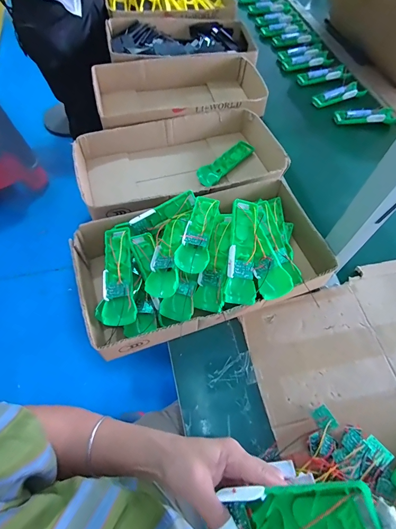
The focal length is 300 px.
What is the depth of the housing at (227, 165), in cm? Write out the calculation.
Opposite edges: (199, 181), (252, 146)
Actual size ≈ 14.9 cm
Apparent size = √((252 − 199)² + (181 − 146)²) = 64 px
Distance from the camera = focal length × actual size ÷ apparent size = 300 × 14.9 ÷ 64 = 69.8 cm
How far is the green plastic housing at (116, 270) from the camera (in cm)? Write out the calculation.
Opposite edges: (118, 227), (118, 327)
Actual size ≈ 16.0 cm
Apparent size = 327 − 227 = 100 px
Distance from the camera = focal length × actual size ÷ apparent size = 300 × 16.0 ÷ 100 = 48.0 cm
